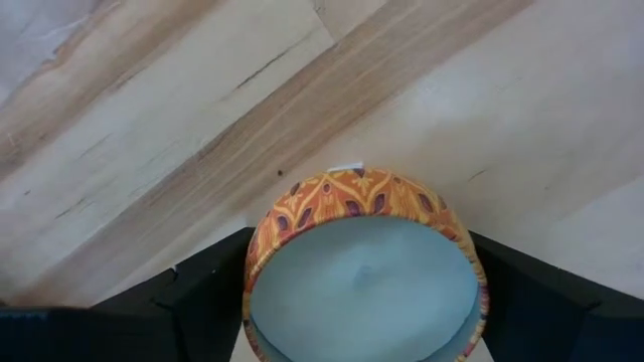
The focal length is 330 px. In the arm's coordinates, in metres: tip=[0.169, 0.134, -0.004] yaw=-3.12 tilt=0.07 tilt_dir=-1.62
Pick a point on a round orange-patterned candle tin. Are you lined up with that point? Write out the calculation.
Round orange-patterned candle tin: at (365, 292)
Going straight down, the gripper lands at: (354, 241)
Gap right in the picture ~ 0.001 m
Gap up in the picture ~ -0.003 m
Picture right, in the arm's axes = (cos(yaw), sin(yaw)) = (cos(-3.12), sin(-3.12)) = (-1.000, -0.022)
Picture up, in the arm's axes = (-sin(yaw), cos(yaw)) = (0.022, -1.000)
Move = gap right * picture right + gap up * picture up = 0.001 * (-1.000, -0.022) + (-0.003) * (0.022, -1.000) = (-0.001, 0.003) m
Target = tip + move = (0.169, 0.134) + (-0.001, 0.003) = (0.168, 0.137) m
Distance to move = sqrt((-0.001)**2 + 0.003**2) = 0.003 m
Lined up (within 0.02 m)? 0.003 < 0.02, so yes
